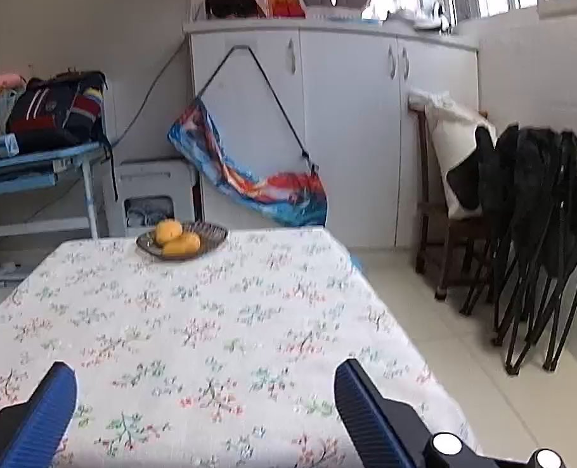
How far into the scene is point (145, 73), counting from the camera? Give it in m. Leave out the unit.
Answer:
1.454
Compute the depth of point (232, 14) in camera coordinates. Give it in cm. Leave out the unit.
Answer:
146.6
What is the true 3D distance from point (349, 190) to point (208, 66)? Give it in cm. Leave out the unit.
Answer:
69.4
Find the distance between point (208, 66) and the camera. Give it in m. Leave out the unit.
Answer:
1.287
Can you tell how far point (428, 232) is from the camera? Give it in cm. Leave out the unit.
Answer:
154.2
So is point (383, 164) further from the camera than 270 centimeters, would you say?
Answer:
no
